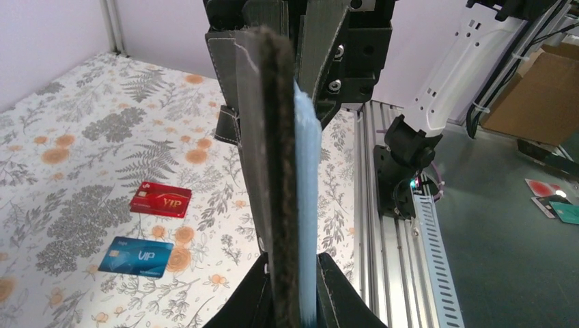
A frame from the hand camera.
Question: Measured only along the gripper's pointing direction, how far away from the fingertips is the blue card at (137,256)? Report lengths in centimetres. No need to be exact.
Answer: 25

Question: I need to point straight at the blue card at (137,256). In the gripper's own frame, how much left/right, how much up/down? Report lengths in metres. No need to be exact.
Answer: left: 0.22, down: 0.22

